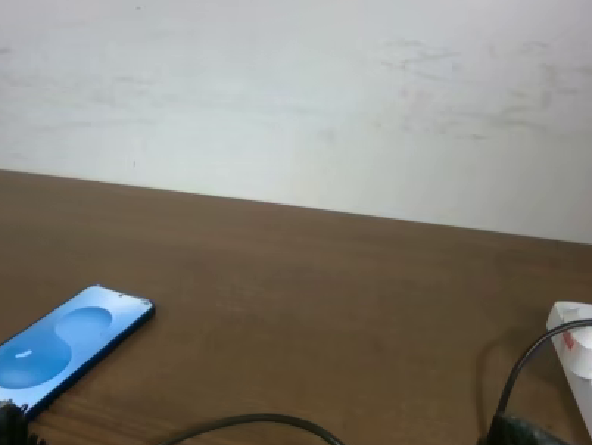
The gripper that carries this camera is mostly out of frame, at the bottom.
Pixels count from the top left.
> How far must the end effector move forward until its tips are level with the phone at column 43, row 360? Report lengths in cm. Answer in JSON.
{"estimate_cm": 21.3}
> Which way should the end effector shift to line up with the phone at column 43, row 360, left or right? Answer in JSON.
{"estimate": "left"}
